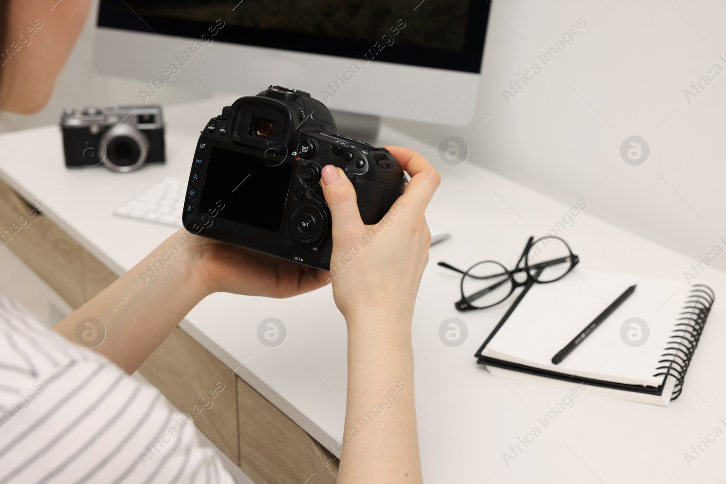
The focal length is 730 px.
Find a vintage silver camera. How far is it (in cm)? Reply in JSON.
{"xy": [113, 137], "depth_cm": 86.0}
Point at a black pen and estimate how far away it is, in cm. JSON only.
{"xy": [591, 326], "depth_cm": 60.1}
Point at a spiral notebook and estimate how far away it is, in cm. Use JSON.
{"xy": [614, 346], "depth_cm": 58.5}
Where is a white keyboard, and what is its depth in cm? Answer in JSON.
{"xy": [158, 202], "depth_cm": 79.1}
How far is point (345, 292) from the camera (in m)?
0.521
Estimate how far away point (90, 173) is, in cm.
87.0
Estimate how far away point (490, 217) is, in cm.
81.4
